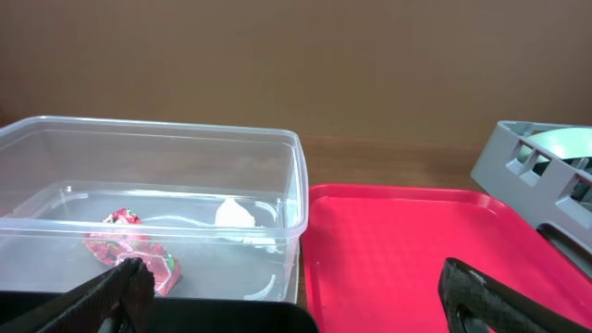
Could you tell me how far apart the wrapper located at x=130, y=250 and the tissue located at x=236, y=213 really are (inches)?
Approximately 4.9 in
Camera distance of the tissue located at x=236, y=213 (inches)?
Approximately 13.0 in
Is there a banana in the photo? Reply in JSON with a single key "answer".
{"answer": "no"}
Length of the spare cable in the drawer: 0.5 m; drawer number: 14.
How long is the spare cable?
The spare cable is 0.5 m long.
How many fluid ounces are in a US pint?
There are 16 US fluid ounces in a US pint.
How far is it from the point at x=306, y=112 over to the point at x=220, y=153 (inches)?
Approximately 10.7 in
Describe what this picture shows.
A clear plastic bin with a crumpled red and pink item and a small white item in it sits beside a red tray, with part of a grey rack at the right and dark gripper fingers at the bottom.
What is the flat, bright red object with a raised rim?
It looks like a plastic tray.
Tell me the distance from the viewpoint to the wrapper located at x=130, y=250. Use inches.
Approximately 8.5 in
